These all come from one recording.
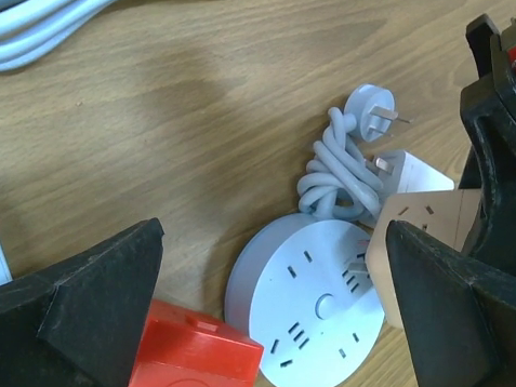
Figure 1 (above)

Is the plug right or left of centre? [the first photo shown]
Right.
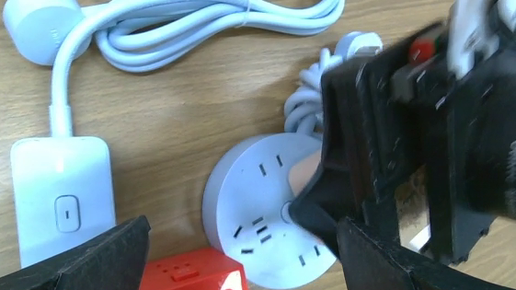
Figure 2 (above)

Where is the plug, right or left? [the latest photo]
Left.
